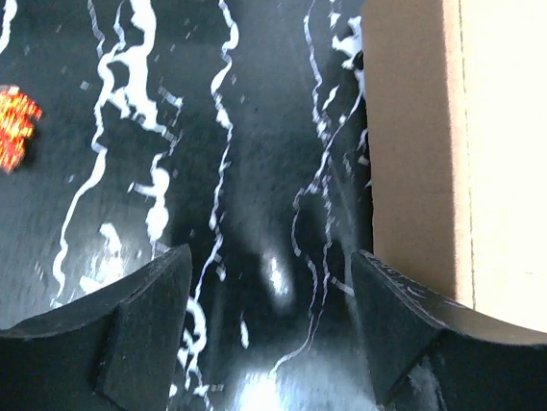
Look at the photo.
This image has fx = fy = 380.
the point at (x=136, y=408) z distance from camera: 3.7in
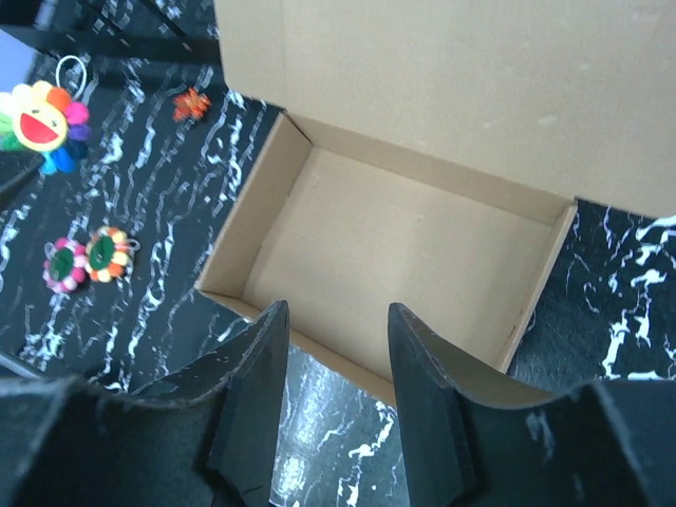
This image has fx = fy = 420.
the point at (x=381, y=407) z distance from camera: 14.2in
